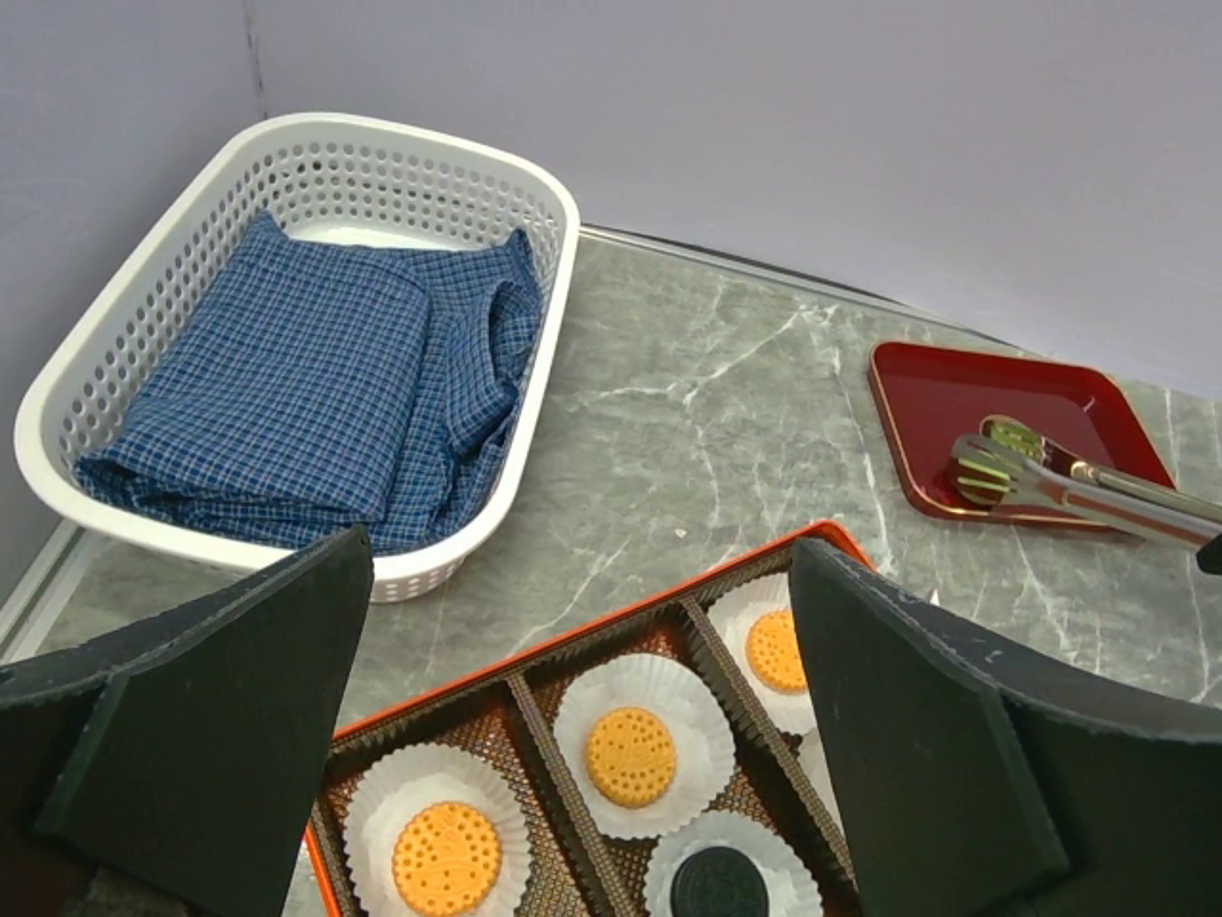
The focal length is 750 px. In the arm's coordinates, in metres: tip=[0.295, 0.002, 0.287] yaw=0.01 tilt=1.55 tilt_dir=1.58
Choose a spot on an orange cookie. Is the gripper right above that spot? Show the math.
Orange cookie: at (447, 851)
Going straight down, the gripper lands at: (480, 835)
Gap right in the picture ≈ -0.014 m
Gap up in the picture ≈ -0.007 m
Picture right, in the arm's axes = (cos(yaw), sin(yaw)) = (cos(0.01), sin(0.01)) = (1.000, 0.010)
Picture up, in the arm's axes = (-sin(yaw), cos(yaw)) = (-0.010, 1.000)
Move = gap right × picture right + gap up × picture up = -0.014 × (1.000, 0.010) + (-0.007) × (-0.010, 1.000) = (-0.014, -0.007) m
Target = tip + move = (0.295, 0.002) + (-0.014, -0.007) = (0.281, -0.005) m
Length of the move = √((-0.014)² + (-0.007)²) = 0.016 m
Lined up (within 0.02 m)? 0.016 < 0.02, so yes
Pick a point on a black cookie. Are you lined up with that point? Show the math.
Black cookie: at (718, 883)
Going straight down, the gripper lands at: (480, 835)
Gap right in the picture ≈ 0.115 m
Gap up in the picture ≈ -0.014 m
Picture right, in the arm's axes = (cos(yaw), sin(yaw)) = (cos(0.01), sin(0.01)) = (1.000, 0.010)
Picture up, in the arm's axes = (-sin(yaw), cos(yaw)) = (-0.010, 1.000)
Move = gap right × picture right + gap up × picture up = 0.115 × (1.000, 0.010) + (-0.014) × (-0.010, 1.000) = (0.115, -0.013) m
Target = tip + move = (0.295, 0.002) + (0.115, -0.013) = (0.410, -0.011) m
Length of the move = √(0.115² + (-0.013)²) = 0.116 m
Lined up (within 0.02 m)? 0.116 ≥ 0.02, so no
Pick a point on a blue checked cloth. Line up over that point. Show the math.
Blue checked cloth: at (337, 390)
Going straight down, the gripper lands at: (480, 835)
Gap right in the picture ≈ -0.114 m
Gap up in the picture ≈ 0.225 m
Picture right, in the arm's axes = (cos(yaw), sin(yaw)) = (cos(0.01), sin(0.01)) = (1.000, 0.010)
Picture up, in the arm's axes = (-sin(yaw), cos(yaw)) = (-0.010, 1.000)
Move = gap right × picture right + gap up × picture up = -0.114 × (1.000, 0.010) + 0.225 × (-0.010, 1.000) = (-0.116, 0.224) m
Target = tip + move = (0.295, 0.002) + (-0.116, 0.224) = (0.179, 0.226) m
Length of the move = √((-0.116)² + 0.224²) = 0.252 m
Lined up before moving (within 0.02 m)? 0.252 ≥ 0.02, so no
